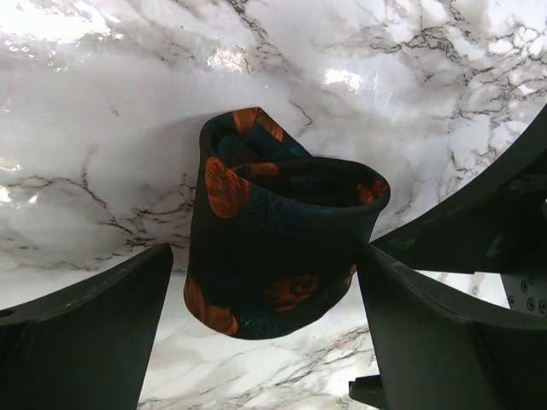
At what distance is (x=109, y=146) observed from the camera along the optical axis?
0.455 ft

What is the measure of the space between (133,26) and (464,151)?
8.68 inches

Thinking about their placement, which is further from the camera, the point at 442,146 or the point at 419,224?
the point at 442,146

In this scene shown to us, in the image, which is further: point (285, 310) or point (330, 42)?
point (330, 42)

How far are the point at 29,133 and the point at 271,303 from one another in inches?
4.48

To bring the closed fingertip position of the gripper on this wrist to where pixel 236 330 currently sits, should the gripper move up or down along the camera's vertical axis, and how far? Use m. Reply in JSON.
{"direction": "down", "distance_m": 0.033}

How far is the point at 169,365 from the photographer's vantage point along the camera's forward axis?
192 mm

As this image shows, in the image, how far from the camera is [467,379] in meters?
0.06

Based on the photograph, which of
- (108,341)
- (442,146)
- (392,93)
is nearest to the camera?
(108,341)

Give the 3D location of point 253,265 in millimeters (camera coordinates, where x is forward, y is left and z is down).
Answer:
(126, 8, 21)

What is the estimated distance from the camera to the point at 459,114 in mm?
221

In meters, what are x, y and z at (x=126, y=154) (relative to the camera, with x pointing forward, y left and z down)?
(0.142, 0.064, -0.024)

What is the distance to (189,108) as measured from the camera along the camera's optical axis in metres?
0.15

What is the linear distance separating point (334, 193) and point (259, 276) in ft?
0.21

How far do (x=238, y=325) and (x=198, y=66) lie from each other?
112mm

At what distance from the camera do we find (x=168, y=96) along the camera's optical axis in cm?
14.2

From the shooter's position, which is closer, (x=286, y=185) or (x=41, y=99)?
(x=41, y=99)

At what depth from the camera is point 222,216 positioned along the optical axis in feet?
0.40

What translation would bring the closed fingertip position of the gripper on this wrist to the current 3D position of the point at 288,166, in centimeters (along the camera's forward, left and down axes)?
(1.3, -1.2, -4.0)

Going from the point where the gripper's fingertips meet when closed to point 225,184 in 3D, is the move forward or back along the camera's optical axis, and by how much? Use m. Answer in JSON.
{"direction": "back", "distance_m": 0.033}

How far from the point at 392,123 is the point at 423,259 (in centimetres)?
8.1

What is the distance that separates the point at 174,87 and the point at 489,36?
0.650 feet

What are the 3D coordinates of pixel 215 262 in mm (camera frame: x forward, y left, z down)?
(132, 24, 21)

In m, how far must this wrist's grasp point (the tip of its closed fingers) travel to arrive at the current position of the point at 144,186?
0.06

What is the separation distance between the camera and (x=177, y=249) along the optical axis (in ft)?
0.55

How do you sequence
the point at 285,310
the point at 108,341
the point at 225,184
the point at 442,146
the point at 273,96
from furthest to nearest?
the point at 442,146 > the point at 273,96 > the point at 285,310 > the point at 225,184 > the point at 108,341

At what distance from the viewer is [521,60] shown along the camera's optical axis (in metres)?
0.23
